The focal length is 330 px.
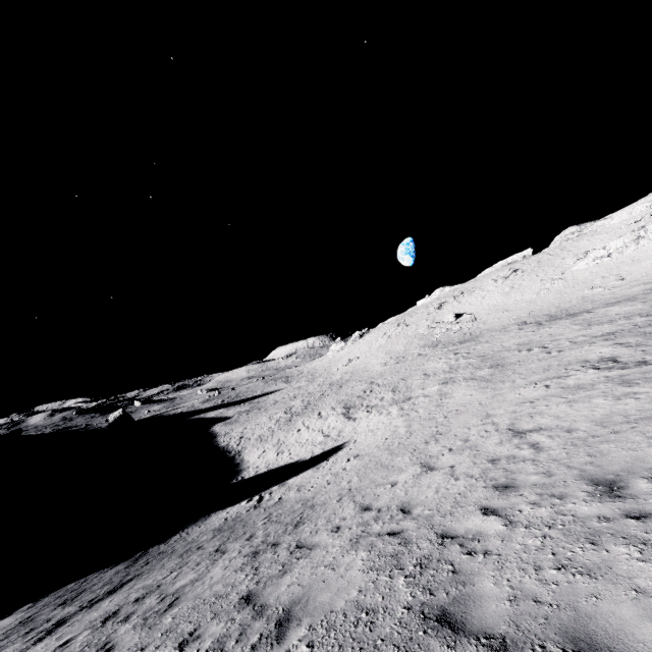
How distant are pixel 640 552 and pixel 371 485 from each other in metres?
9.08

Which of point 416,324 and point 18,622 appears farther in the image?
point 416,324

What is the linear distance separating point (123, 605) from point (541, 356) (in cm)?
2370

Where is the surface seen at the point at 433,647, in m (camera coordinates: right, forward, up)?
(1.18, 3.57, -3.52)

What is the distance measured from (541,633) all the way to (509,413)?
1147 centimetres

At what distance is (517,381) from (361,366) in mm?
39606

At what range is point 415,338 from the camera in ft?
182

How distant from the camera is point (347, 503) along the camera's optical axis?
10867 mm

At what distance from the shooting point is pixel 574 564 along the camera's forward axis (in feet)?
13.4

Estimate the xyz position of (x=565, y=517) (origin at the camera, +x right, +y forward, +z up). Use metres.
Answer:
(3.81, 5.17, -3.03)

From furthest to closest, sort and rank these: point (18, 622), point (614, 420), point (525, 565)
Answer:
point (18, 622) → point (614, 420) → point (525, 565)

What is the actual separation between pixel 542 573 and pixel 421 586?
162 centimetres

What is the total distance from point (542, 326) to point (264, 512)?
3098 cm

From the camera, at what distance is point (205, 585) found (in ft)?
26.2

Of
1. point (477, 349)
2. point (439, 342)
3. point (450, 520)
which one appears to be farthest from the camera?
point (439, 342)

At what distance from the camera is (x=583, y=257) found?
4756 centimetres

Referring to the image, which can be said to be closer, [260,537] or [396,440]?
[260,537]

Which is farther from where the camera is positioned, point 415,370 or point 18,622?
point 415,370

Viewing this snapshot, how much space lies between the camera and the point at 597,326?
76.3 feet

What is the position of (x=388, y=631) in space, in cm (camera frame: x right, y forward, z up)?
(78, 404, -378)

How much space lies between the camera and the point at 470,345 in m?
37.0

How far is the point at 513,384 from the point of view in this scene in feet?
59.3

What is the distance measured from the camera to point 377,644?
388 cm
